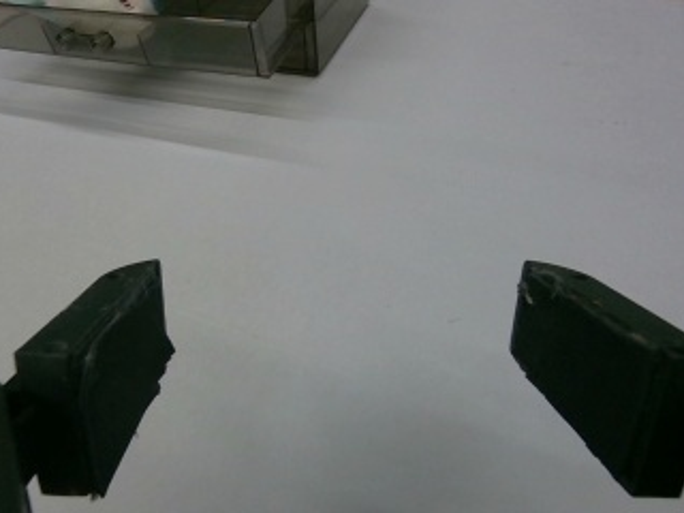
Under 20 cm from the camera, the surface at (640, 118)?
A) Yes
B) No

B

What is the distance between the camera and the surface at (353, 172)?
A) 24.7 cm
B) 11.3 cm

A

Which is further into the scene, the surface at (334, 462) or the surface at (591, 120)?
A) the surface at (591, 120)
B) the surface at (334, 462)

A

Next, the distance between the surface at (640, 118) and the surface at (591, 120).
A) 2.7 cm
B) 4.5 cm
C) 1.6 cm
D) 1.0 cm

A

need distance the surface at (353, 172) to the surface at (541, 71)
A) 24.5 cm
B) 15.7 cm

B

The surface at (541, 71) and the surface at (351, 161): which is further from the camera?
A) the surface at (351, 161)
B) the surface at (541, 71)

B

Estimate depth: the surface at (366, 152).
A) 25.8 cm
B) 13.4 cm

A

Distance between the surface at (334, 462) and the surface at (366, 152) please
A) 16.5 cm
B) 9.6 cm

A

